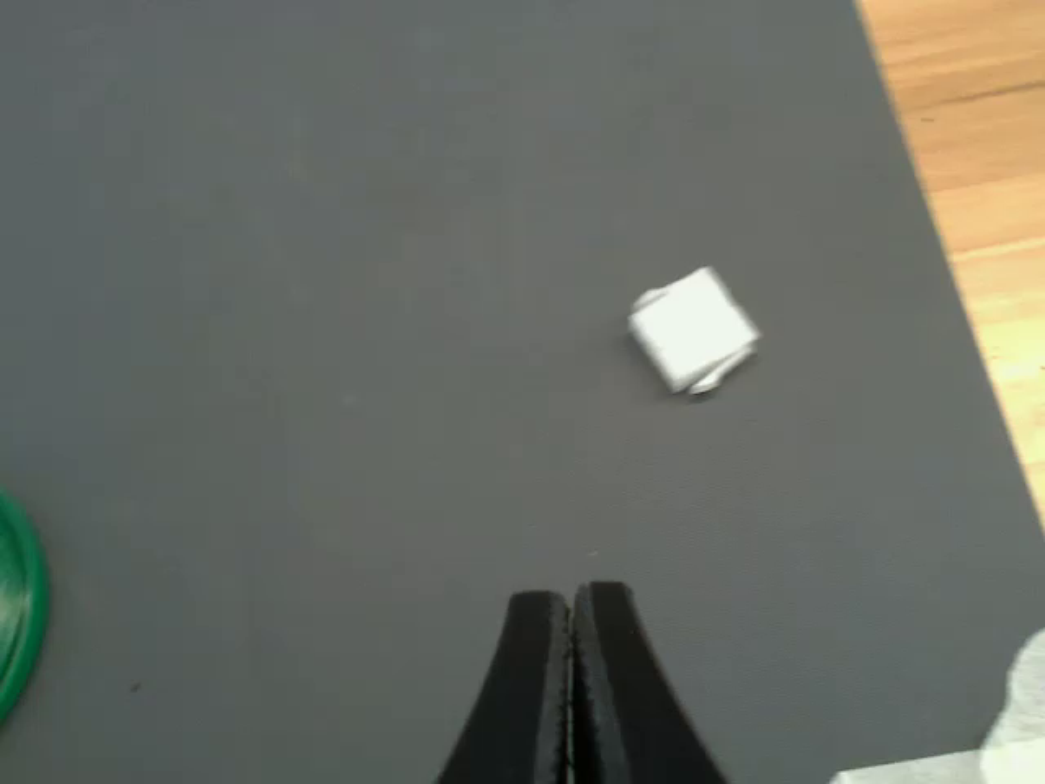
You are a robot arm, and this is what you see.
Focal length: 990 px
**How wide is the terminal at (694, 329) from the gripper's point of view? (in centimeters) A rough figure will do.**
3 centimeters

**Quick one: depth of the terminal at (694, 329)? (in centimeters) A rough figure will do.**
26 centimeters

